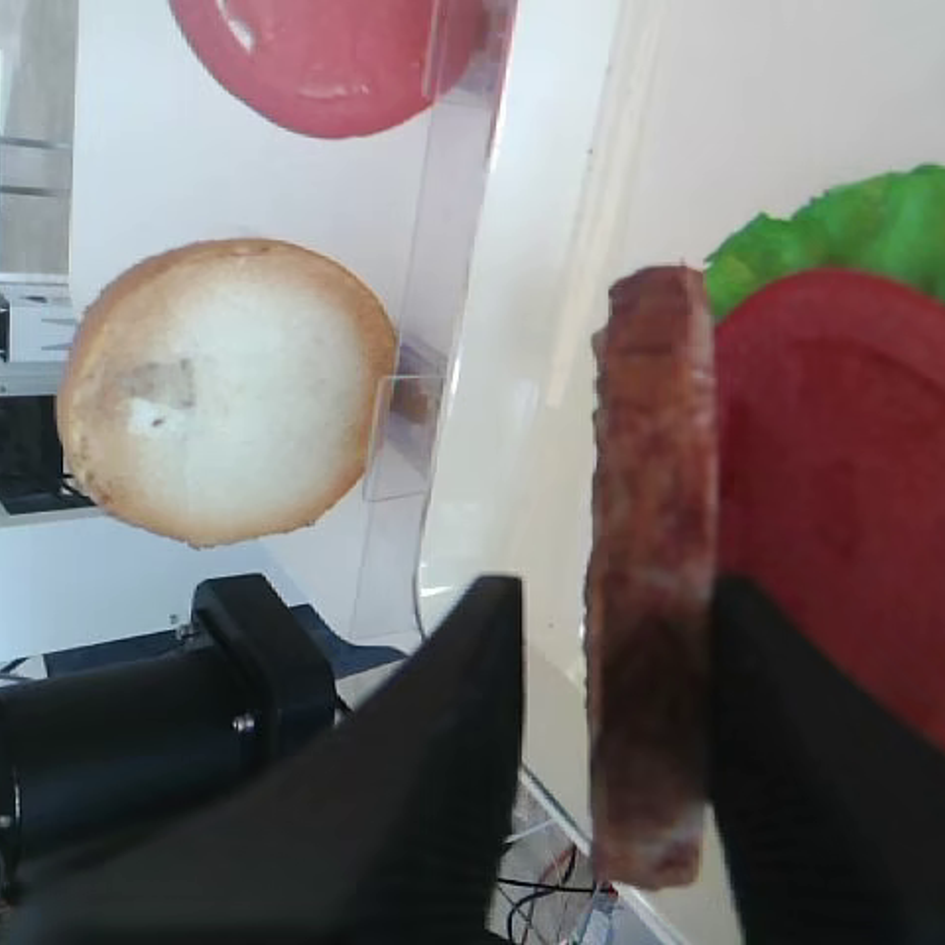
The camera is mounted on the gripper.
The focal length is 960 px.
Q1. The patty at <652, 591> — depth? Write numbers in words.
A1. Eleven centimetres

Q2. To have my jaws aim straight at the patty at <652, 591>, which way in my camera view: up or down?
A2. Up

